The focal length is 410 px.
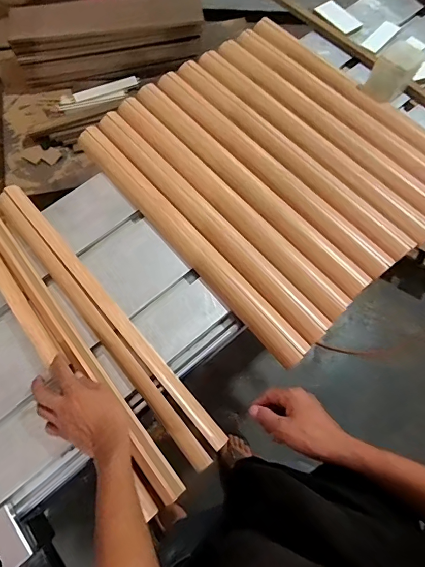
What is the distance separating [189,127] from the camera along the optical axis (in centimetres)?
75.7

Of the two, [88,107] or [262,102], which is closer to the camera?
[262,102]

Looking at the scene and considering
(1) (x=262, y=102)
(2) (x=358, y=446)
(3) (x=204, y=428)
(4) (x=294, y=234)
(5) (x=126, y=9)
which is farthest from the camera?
(5) (x=126, y=9)

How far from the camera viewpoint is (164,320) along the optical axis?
64.7 cm

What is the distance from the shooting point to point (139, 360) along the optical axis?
1.974 ft

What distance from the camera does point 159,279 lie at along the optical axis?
0.678 meters

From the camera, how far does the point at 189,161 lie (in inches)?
28.70

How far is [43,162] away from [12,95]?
1.245ft

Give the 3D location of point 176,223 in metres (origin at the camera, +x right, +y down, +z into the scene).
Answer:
(-0.065, -0.104, 0.679)

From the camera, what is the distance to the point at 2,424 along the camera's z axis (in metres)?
0.577

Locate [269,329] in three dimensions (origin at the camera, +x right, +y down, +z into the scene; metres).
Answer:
(0.082, 0.067, 0.638)

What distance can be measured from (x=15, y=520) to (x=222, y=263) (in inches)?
18.75

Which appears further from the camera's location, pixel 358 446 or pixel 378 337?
pixel 378 337

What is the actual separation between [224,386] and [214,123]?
3.122ft

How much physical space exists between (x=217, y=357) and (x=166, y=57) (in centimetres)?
126.3

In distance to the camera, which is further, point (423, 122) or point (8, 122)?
point (8, 122)

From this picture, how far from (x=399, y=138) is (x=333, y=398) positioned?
0.966 m

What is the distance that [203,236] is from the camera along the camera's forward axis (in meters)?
0.688

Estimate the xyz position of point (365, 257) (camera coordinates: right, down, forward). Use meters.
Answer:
(0.243, -0.045, 0.702)

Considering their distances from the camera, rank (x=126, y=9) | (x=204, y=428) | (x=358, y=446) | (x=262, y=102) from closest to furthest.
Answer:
1. (x=358, y=446)
2. (x=204, y=428)
3. (x=262, y=102)
4. (x=126, y=9)

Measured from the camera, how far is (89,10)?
1.528 m

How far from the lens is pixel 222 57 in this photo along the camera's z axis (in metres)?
0.827

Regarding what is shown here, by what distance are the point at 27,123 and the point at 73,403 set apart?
4.843 ft
